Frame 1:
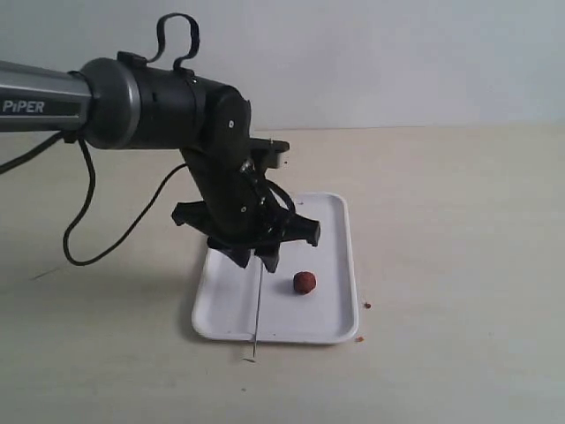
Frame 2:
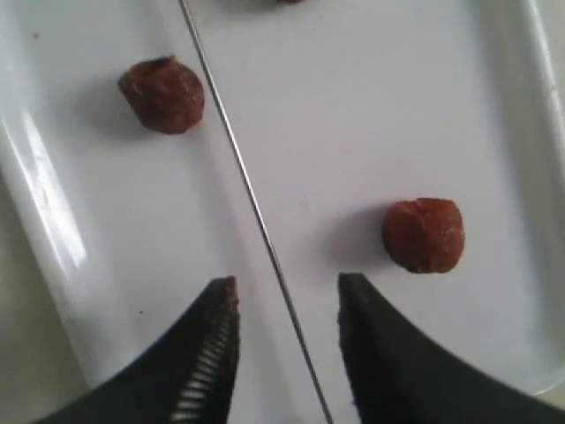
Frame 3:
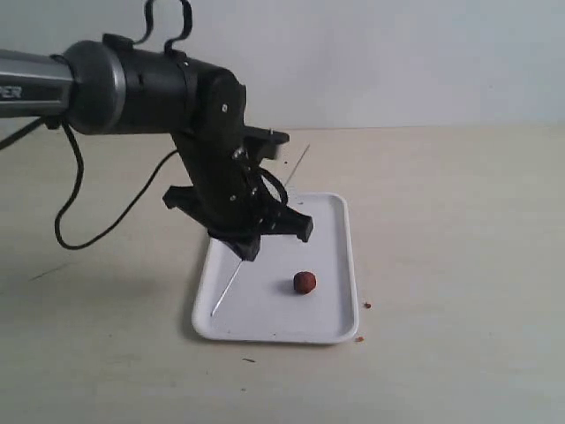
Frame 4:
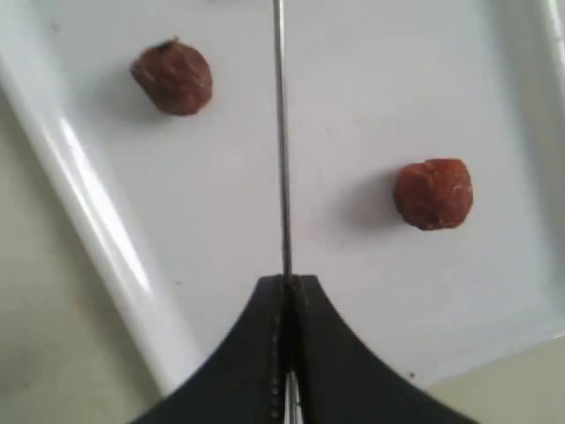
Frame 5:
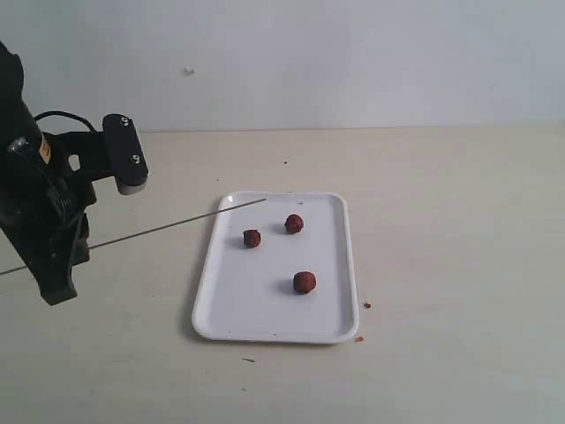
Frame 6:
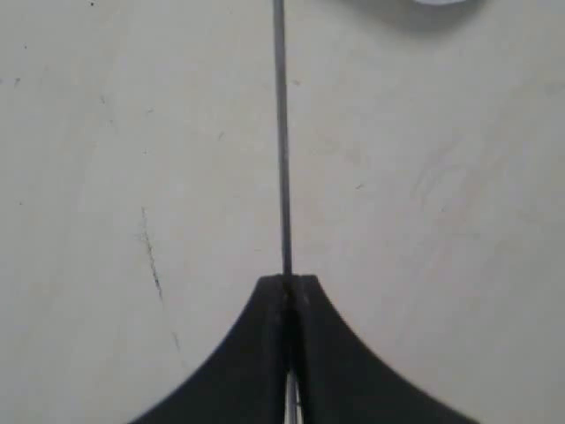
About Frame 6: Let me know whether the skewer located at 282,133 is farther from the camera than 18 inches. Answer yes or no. No.
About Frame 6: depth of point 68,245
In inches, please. 11.9 inches.
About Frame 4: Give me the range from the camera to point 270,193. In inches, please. 6.9 inches.
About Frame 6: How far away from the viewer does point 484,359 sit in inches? 9.7 inches.
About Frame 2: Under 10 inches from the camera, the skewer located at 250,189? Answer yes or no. Yes.
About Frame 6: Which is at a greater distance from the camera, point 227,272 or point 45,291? Point 45,291.
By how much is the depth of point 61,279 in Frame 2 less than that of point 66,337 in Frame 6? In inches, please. 6.9 inches.
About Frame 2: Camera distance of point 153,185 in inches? 6.2 inches.
